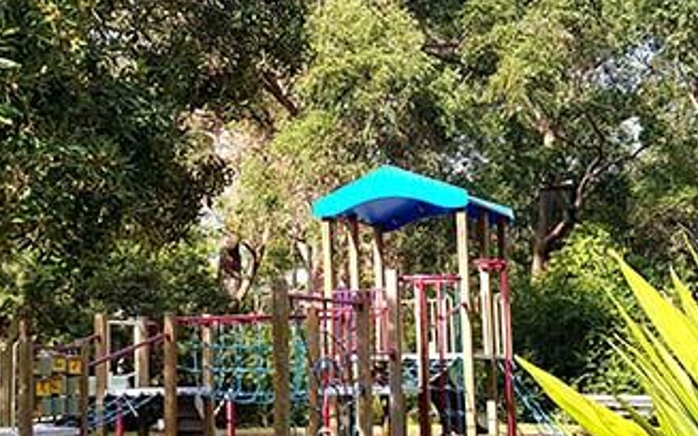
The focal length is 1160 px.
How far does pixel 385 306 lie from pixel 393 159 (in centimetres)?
858

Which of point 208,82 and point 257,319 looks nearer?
point 208,82

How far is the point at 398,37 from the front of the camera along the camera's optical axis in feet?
65.8

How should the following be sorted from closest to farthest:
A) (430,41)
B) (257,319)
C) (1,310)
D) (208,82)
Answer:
(208,82) → (257,319) → (1,310) → (430,41)

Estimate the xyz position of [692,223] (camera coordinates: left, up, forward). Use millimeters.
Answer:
(-8110, -153, 28005)

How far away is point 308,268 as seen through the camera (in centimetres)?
2258

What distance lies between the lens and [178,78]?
8.12 meters

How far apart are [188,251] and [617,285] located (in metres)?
8.27

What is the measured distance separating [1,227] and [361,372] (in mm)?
5334

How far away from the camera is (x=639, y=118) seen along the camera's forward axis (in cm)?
2622

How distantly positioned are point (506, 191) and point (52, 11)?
20.0 meters

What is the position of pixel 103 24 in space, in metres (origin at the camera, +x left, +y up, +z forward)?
(1.35, 1.06, 6.42)

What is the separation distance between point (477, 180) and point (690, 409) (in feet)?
65.7

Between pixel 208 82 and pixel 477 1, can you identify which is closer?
pixel 208 82

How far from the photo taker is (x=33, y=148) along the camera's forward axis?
4.06 meters

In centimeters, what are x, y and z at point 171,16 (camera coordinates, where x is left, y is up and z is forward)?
(129, 146, 853)

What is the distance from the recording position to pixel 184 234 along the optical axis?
8.88 meters

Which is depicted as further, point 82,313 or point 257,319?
point 82,313

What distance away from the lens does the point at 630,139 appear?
2691 cm

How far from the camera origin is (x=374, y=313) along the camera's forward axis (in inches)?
512

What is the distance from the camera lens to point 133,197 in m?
4.94

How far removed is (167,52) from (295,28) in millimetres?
1360

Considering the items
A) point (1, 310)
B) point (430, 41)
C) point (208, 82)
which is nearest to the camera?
point (208, 82)
